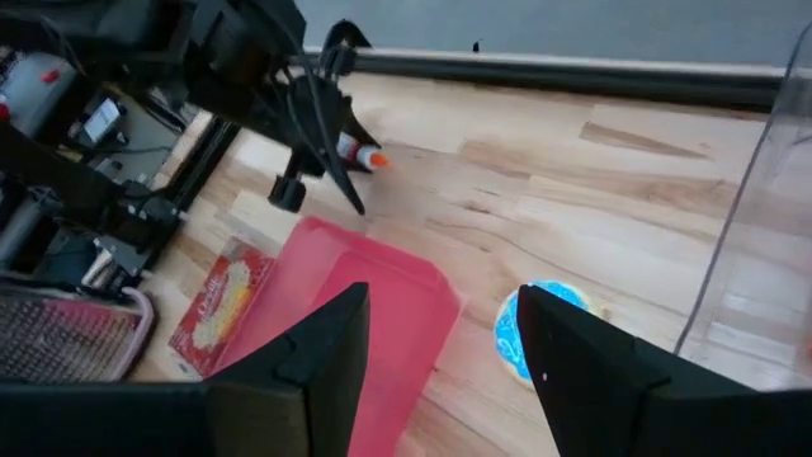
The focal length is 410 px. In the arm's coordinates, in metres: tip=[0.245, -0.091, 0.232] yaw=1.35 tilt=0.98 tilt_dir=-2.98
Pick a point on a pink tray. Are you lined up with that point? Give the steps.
Pink tray: at (400, 310)
Spot straight below the gripper: (587, 407)
Offset right in the image ≈ -0.153 m
Offset up in the image ≈ 0.097 m
Image right, in the arm's axes = (cos(yaw), sin(yaw)) = (cos(1.35), sin(1.35)) = (0.219, 0.976)
Image up, in the arm's axes = (-sin(yaw), cos(yaw)) = (-0.976, 0.219)
Move = offset right × image right + offset up × image up = -0.153 × (0.219, 0.976) + 0.097 × (-0.976, 0.219) = (-0.128, -0.128) m
Goal = tip + move = (0.245, -0.091) + (-0.128, -0.128) = (0.117, -0.219) m
Length of the move = √((-0.128)² + (-0.128)²) = 0.181 m
Lined up (within 0.02 m)? 0.181 ≥ 0.02, so no
